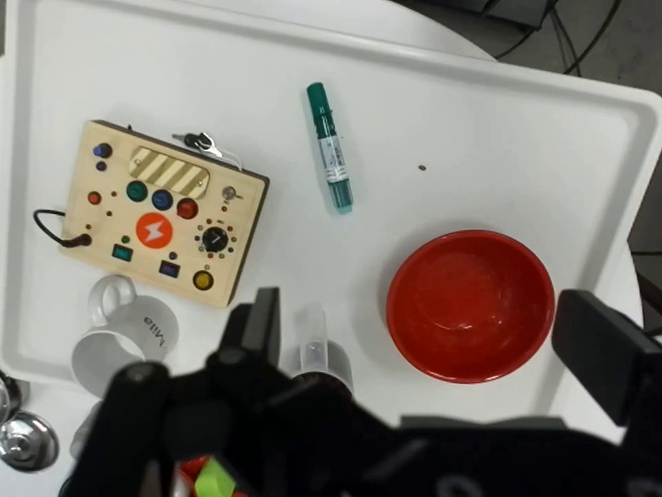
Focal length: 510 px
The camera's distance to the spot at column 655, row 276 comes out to 132.3 cm.
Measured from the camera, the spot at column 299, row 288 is 56.9 cm away.
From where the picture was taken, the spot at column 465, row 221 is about 53.8 cm away.
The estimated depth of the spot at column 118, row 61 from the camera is 53.0 cm.
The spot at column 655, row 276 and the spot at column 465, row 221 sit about 105.1 cm from each other.
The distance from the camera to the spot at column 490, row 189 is 52.8 cm.
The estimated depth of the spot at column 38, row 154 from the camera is 55.4 cm.
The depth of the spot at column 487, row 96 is 50.8 cm.
